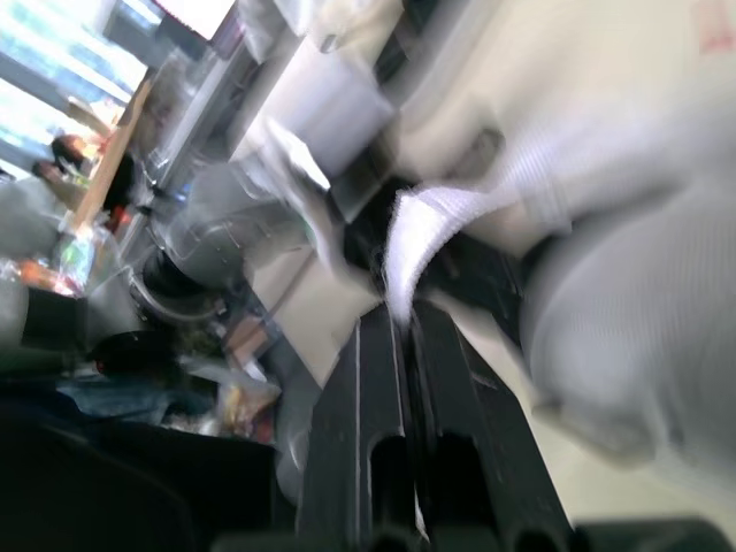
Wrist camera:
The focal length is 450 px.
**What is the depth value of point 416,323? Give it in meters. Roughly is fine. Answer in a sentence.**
Point 416,323 sits 0.08 meters from the camera.

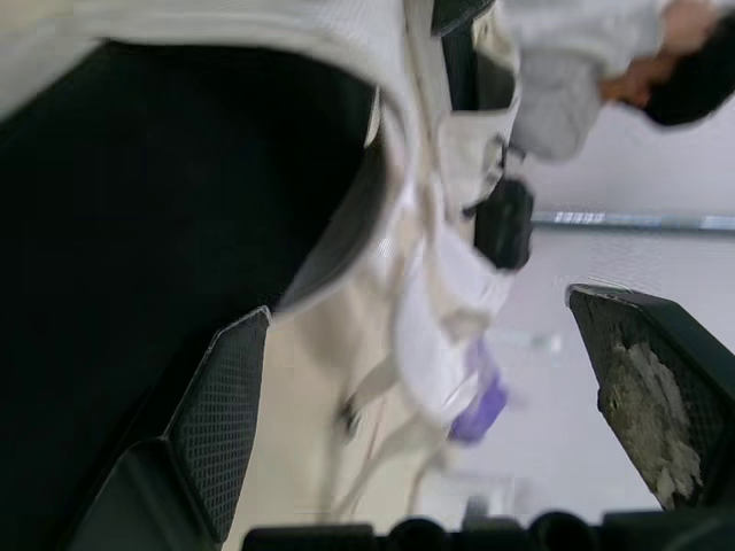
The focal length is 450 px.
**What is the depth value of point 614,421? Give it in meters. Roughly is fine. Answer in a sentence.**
Point 614,421 sits 0.08 meters from the camera.

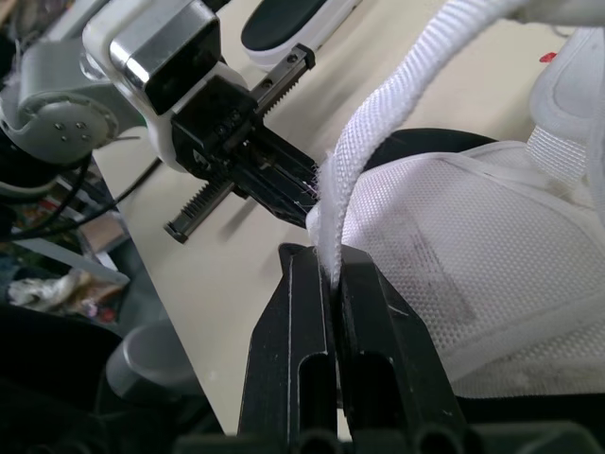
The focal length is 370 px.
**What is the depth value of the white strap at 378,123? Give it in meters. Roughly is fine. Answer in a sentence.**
The white strap at 378,123 sits 0.07 meters from the camera.

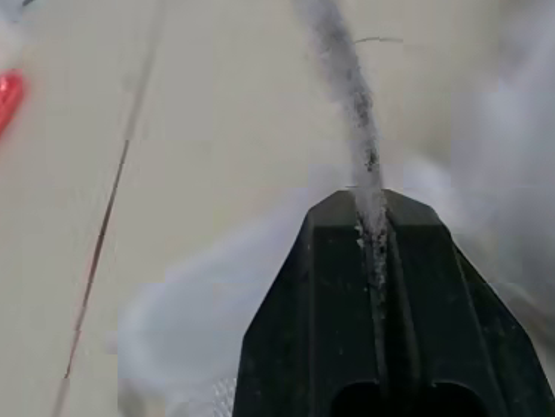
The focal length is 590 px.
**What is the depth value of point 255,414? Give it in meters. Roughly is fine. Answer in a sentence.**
Point 255,414 sits 0.06 meters from the camera.

